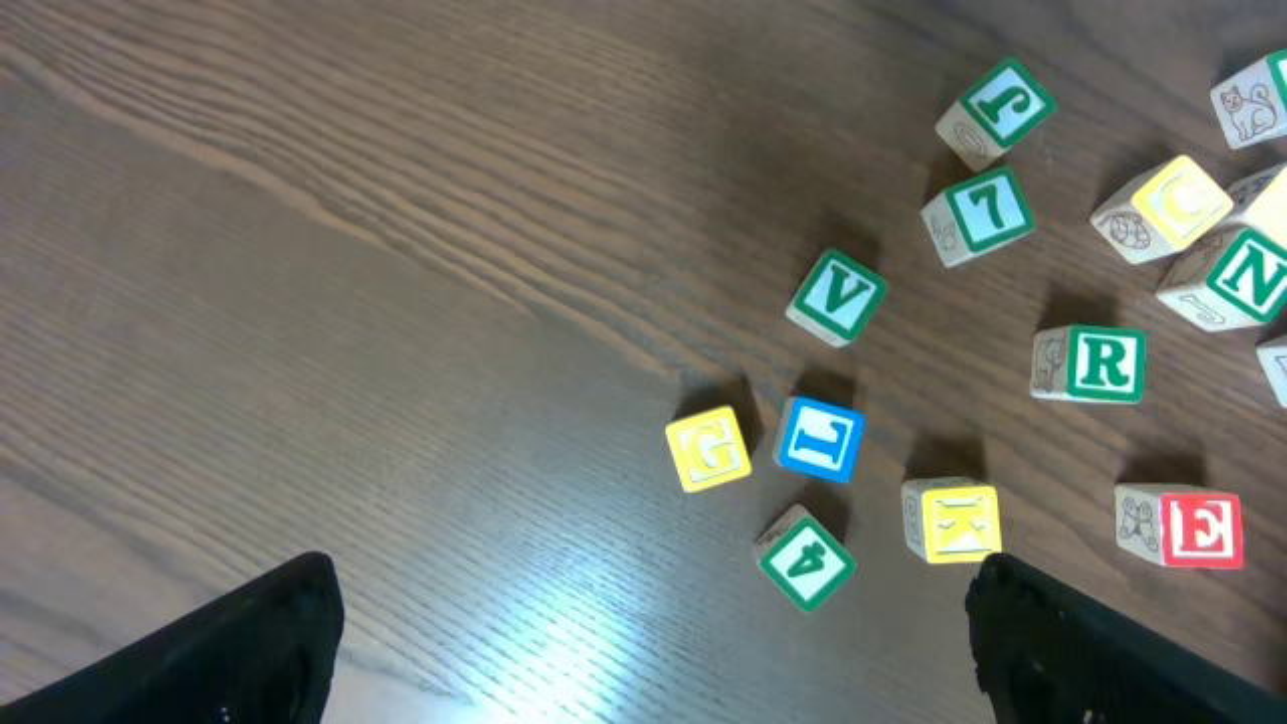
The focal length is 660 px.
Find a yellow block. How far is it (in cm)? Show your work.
Location: (704, 435)
Endpoints: (673, 460), (743, 438)
Apparent size = √((743 − 673)² + (460 − 438)²) = 73 px
Physical size ≈ 3.0 cm
Distance from the camera = focal length × physical size ÷ apparent size = 660 × 3.0 ÷ 73 = 27.1 cm
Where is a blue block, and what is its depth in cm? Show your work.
Location: (819, 435)
Endpoints: (781, 429), (857, 449)
Apparent size = √((857 − 781)² + (449 − 429)²) = 79 px
Physical size ≈ 3.2 cm
Distance from the camera = focal length × physical size ÷ apparent size = 660 × 3.2 ÷ 79 = 26.7 cm
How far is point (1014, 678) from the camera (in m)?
0.082
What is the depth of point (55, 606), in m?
0.331
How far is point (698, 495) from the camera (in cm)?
30.5
